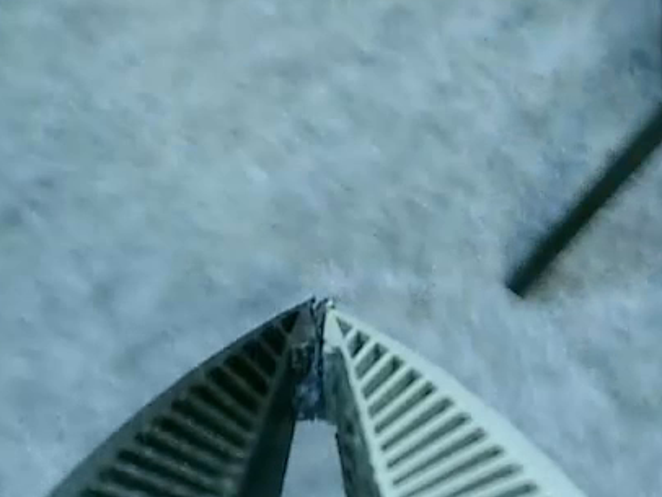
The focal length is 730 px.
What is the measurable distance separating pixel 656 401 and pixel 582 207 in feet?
0.12

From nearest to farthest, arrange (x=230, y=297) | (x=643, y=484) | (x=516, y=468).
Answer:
(x=516, y=468) → (x=643, y=484) → (x=230, y=297)

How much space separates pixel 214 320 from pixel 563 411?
0.227 ft

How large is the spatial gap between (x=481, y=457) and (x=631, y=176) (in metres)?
0.07

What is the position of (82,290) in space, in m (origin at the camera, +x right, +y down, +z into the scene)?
(-0.053, 0.009, 0.158)

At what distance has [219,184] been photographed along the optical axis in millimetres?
154

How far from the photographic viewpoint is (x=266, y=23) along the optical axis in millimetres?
156

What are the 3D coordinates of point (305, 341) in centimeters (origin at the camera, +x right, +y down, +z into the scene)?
(-0.4, 1.6, 12.4)

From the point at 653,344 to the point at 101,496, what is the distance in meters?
0.09

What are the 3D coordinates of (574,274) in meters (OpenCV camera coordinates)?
(0.044, 0.005, 0.134)

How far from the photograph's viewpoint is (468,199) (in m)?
0.14

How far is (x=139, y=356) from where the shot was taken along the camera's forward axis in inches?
6.04

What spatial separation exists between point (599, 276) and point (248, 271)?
68mm

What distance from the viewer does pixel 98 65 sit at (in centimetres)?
16.4

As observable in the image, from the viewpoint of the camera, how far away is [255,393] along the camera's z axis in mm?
109

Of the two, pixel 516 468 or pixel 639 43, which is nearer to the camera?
pixel 516 468

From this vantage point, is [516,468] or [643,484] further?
[643,484]

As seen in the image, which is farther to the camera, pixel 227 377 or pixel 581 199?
pixel 581 199

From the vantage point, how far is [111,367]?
0.507ft

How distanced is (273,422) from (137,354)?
2.15 inches

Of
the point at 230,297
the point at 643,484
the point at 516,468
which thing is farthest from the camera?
the point at 230,297

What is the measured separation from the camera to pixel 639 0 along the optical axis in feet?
0.45

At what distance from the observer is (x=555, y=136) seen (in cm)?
13.8
